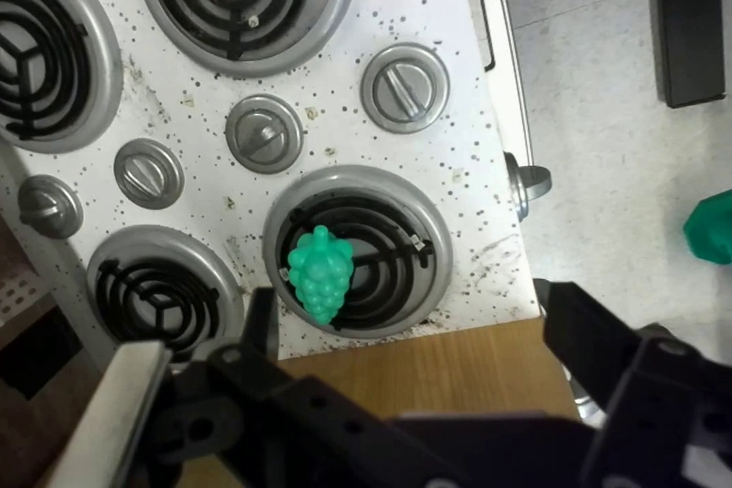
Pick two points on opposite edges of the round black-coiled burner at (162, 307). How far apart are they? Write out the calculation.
Physical span ≈ 10.5 cm
Edges: (97, 282), (217, 329)
Span in the image = √((217 - 97)² + (329 - 282)²) = 129 px
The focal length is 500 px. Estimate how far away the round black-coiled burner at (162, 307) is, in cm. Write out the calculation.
Depth = focal length × physical span / span in the image = 500 × 10.5 / 129 = 40.7 cm
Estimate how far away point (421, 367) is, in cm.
34.8
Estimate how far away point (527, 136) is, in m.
0.436
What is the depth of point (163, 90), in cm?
33.9
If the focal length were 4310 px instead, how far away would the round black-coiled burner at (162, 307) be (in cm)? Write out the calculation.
Depth = focal length × physical span / span in the image = 4310 × 10.5 / 129 = 350.8 cm
